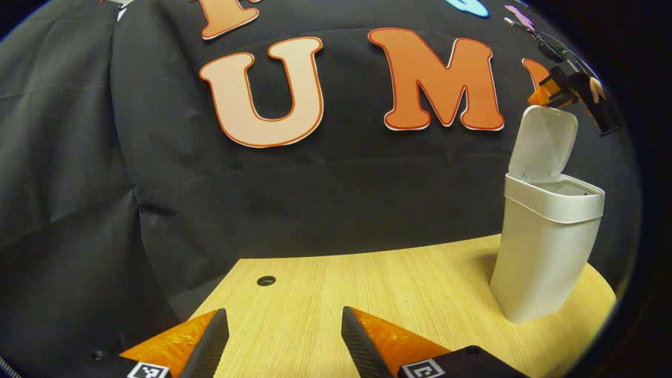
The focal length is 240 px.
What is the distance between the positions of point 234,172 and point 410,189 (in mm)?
500

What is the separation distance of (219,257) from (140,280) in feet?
0.97

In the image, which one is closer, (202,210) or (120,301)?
(120,301)

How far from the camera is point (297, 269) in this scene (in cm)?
69.4

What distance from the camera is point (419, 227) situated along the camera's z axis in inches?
26.77

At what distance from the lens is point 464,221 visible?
658 millimetres

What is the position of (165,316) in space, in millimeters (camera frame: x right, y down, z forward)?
(-506, 449, 486)

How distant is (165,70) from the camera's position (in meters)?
0.47

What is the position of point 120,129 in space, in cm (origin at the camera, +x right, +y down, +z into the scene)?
(-53.4, -19.8, 40.0)

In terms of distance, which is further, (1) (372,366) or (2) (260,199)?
(2) (260,199)

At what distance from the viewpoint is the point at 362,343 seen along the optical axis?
100 mm

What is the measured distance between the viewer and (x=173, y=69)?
0.49 m

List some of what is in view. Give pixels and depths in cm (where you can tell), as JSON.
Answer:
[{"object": "pale wooden desktop", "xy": [328, 294], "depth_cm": 57.0}, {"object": "tall white plastic garbage bin", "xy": [542, 254]}]

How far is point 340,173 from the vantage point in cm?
62.9

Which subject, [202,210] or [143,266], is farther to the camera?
[202,210]

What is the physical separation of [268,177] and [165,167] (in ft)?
0.98

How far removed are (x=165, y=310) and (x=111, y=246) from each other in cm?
31.3

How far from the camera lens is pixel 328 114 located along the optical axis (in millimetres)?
574
